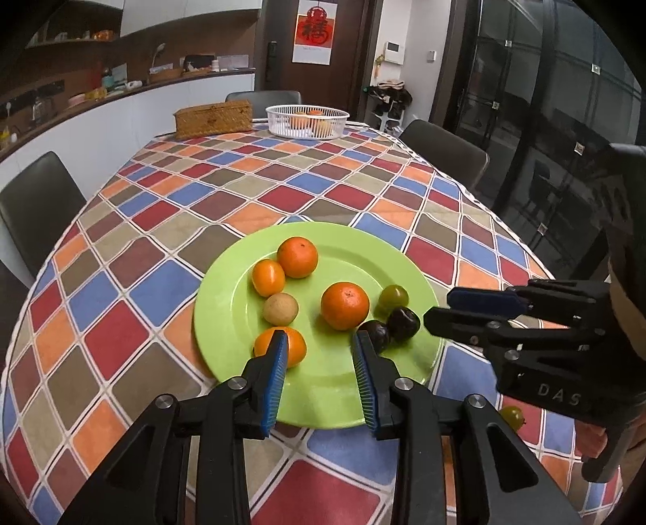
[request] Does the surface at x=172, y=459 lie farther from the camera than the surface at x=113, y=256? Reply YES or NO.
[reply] NO
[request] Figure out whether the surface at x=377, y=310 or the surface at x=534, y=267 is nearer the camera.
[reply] the surface at x=377, y=310
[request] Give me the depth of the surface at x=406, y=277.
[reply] 247 millimeters
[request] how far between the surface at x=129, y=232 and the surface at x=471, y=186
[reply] 714 millimeters
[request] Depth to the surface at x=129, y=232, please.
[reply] 282 millimeters
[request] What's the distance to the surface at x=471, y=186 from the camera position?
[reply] 511 millimeters
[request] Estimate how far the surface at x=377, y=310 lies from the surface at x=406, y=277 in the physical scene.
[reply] 51 millimeters
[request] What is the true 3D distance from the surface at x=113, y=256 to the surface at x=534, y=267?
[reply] 670 millimeters
